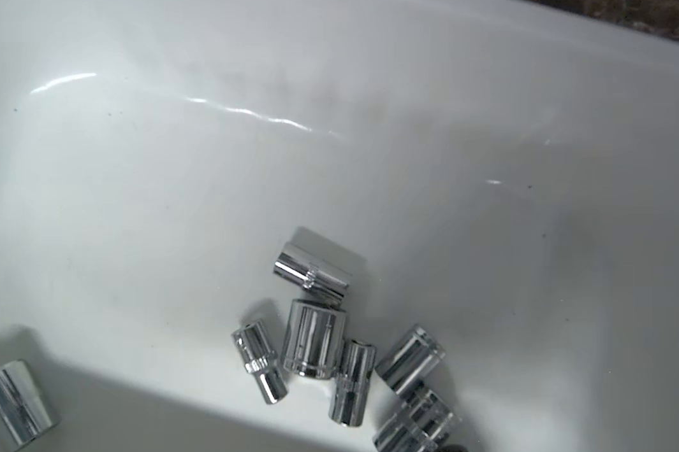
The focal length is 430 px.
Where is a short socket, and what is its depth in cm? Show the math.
Position in the image: (317, 324)
Opposite edges: (306, 376), (321, 305)
Size in the image = √((321 − 306)² + (376 − 305)²) = 73 px
Physical size ≈ 2.3 cm
Depth = focal length × physical size / size in the image = 430 × 2.3 / 73 = 13.5 cm
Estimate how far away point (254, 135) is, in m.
0.151
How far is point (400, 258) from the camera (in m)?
0.147
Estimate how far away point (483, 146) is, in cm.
13.1
